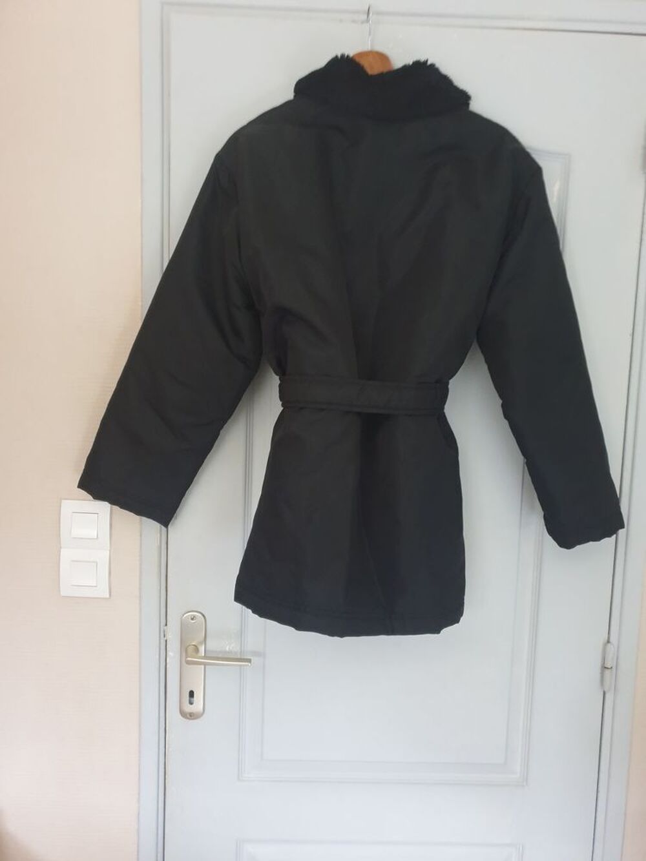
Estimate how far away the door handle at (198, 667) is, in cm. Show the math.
Endpoints: (196, 611), (196, 719)
True size ≈ 17.4 cm
Size in pixels = 719 - 611 = 108 px
Focal length ≈ 650 px
Distance = focal length · true size / size in pixels = 650 · 17.4 / 108 = 104.7 cm
